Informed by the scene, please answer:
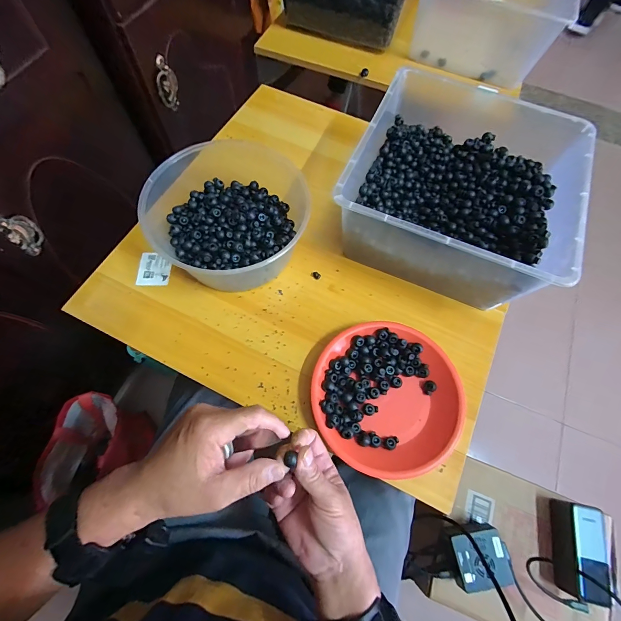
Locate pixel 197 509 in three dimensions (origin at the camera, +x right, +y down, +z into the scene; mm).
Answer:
(-93, 164, 267)

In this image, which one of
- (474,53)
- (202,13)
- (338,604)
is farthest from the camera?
(474,53)

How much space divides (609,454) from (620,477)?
102 mm

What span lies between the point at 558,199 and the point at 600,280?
1410mm

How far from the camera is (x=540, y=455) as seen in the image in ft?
2.691

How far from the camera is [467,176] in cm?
52.5

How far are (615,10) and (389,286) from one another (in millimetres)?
2005

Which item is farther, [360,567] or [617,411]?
[617,411]

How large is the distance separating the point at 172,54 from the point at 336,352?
0.575m

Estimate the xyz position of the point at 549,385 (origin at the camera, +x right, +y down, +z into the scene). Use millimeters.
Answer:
(682, 215, 923)

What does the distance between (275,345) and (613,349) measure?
1.671 metres

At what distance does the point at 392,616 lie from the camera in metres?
0.303

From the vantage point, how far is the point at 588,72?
1.656m

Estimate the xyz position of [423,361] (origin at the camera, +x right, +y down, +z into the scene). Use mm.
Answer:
(157, 72, 451)

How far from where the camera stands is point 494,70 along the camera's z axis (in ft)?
2.266

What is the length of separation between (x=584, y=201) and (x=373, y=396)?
1.178 feet

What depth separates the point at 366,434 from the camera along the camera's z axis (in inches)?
16.24

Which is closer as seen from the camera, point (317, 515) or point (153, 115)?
point (317, 515)

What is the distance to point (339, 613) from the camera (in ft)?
0.977

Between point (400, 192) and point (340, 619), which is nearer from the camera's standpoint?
point (340, 619)

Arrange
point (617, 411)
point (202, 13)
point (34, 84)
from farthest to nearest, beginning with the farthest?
1. point (617, 411)
2. point (202, 13)
3. point (34, 84)

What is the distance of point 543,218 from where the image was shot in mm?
457

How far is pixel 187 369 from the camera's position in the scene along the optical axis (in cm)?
45.1
